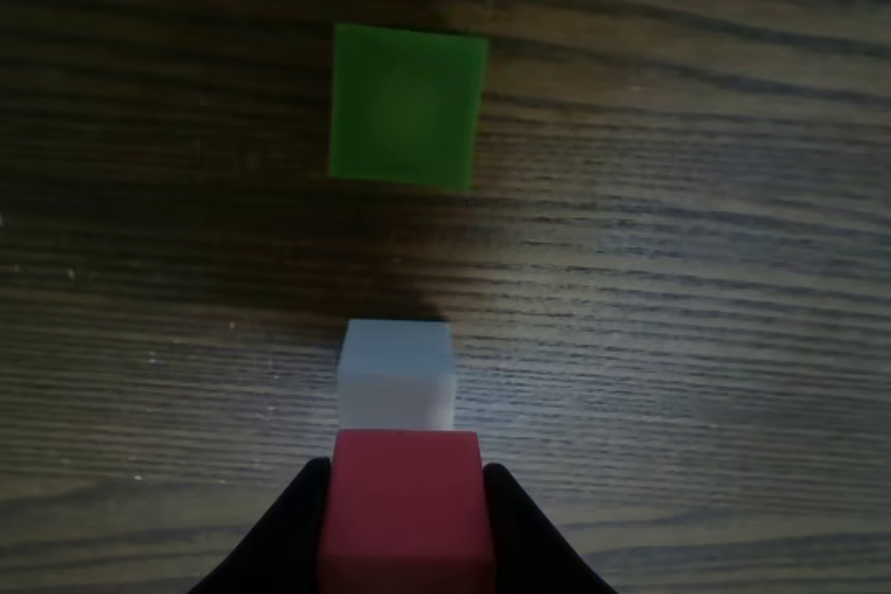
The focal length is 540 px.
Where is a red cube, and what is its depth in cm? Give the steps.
Pixel: (405, 542)
Opposite edges: (325, 512), (485, 512)
Span in the image = 485 − 325 = 160 px
Physical span ≈ 2.4 cm
Depth = focal length × physical span ÷ span in the image = 540 × 2.4 ÷ 160 = 8.1 cm
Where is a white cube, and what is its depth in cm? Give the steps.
Pixel: (398, 353)
Opposite edges: (338, 373), (456, 375)
Span in the image = √((456 − 338)² + (375 − 373)²) = 118 px
Physical span ≈ 2.6 cm
Depth = focal length × physical span ÷ span in the image = 540 × 2.6 ÷ 118 = 11.9 cm
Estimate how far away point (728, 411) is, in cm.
14.7
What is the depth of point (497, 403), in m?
0.147
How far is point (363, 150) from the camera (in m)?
0.096
